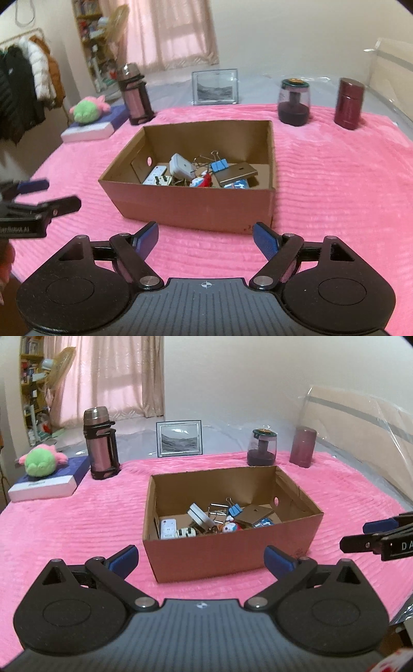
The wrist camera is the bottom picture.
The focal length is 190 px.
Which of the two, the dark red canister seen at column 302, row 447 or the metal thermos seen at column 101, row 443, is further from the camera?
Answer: The dark red canister.
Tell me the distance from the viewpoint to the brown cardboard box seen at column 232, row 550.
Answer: 319mm or so.
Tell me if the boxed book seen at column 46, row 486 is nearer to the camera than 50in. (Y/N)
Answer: Y
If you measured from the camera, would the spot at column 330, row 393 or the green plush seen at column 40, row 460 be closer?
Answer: It's the green plush seen at column 40, row 460.
